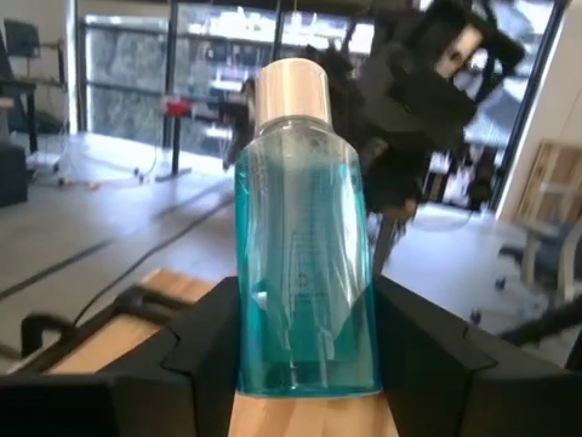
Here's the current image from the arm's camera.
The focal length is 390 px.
[request] From the camera, how far is the bottle at column 303, row 291 in feet? Tell me briefly.
[reply] About 0.3 feet.
[request] So how far away from us is the point at column 464, row 283 in this picture in feet? Tell me briefly.
[reply] Approximately 9.8 feet.
[request] Depth to the point at column 47, row 118, please. Answer in feet. Tell me briefly.
[reply] Close to 14.4 feet.
[request] For my depth test, please say which of the point at column 353, row 344 and the point at column 214, row 45 is the farther object. Tell me briefly.
[reply] Looks like the point at column 214, row 45.
[request] How far into the scene is the point at column 15, row 40, counting from the camera in feet? Tell me briefly.
[reply] 12.1 feet or so.
[request] Find the distance between the point at column 568, row 132 and the camera. Answer in feet. Answer in a sentence.
[reply] Its depth is about 13.8 feet.
[request] Please compute the straight-line distance between the bottle at column 303, row 291 and the point at column 568, row 132. Answer in feet. Tell me briefly.
[reply] Best guess: 16.8 feet.
[request] Estimate depth: the point at column 240, row 39. Answer in feet. Answer in a sentence.
[reply] Its depth is about 14.9 feet.
